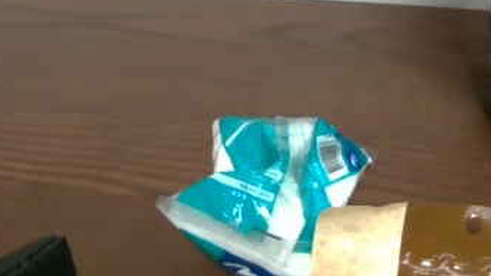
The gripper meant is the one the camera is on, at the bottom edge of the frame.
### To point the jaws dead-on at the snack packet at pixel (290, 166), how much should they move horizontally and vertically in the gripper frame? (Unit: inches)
left by 0.2 / down by 3.2

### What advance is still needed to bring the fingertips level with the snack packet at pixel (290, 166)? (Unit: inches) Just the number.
6.1

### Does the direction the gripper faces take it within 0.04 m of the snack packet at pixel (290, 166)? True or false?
false

